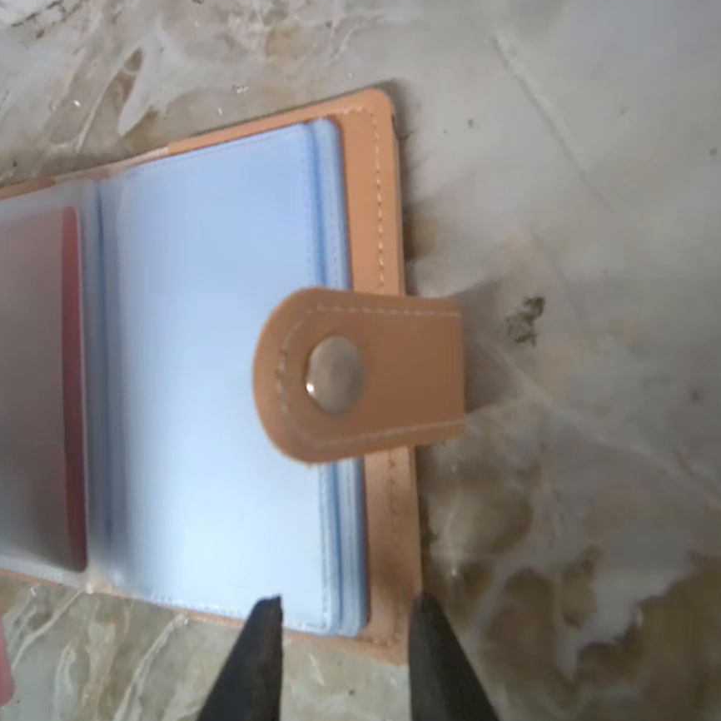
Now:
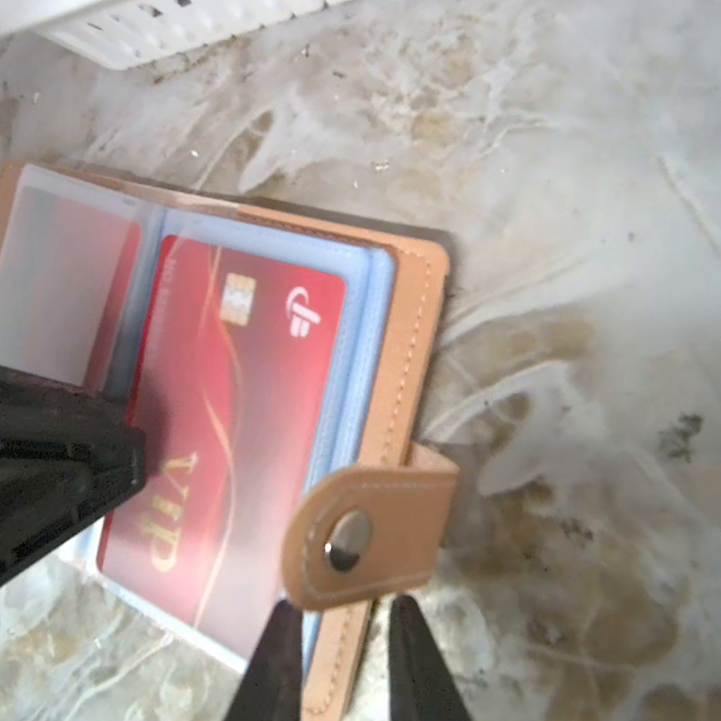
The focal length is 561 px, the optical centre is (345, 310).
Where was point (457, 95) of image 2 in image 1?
[305, 3]
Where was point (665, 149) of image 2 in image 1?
[498, 27]
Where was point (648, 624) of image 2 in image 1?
[505, 512]
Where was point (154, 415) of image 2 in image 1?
moved
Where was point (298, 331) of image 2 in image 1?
moved
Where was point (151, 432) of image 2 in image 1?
moved
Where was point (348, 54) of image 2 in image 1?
out of view
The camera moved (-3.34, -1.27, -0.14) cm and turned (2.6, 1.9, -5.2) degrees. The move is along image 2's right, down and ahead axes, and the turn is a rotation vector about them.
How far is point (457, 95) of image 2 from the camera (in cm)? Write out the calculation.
Match in image 1: (305, 3)
Lens distortion: small, but non-square pixels can throw off triangulation
Depth by eye ≈ 12.9 cm
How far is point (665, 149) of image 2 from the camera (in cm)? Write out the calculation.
Match in image 1: (498, 27)
Lens distortion: small, but non-square pixels can throw off triangulation
Depth by eye ≈ 11.0 cm
